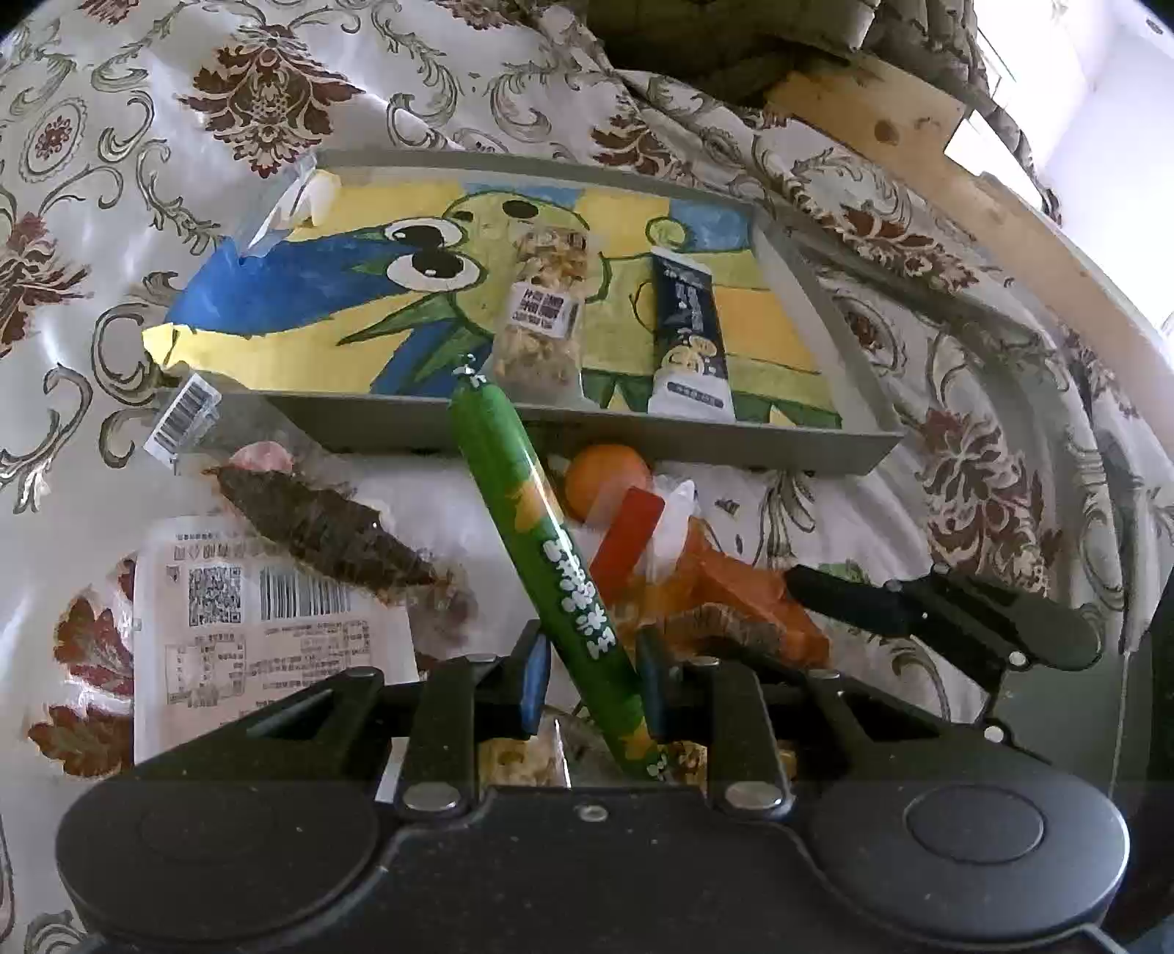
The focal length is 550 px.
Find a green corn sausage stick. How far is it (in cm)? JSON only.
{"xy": [547, 566], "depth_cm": 12.2}
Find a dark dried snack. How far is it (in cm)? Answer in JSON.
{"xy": [323, 529], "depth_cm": 16.4}
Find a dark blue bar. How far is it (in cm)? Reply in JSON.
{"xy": [690, 338], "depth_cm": 27.2}
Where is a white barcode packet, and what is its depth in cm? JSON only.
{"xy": [257, 632], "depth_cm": 14.6}
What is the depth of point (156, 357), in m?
0.16
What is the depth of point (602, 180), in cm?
35.5
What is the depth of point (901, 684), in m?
0.21
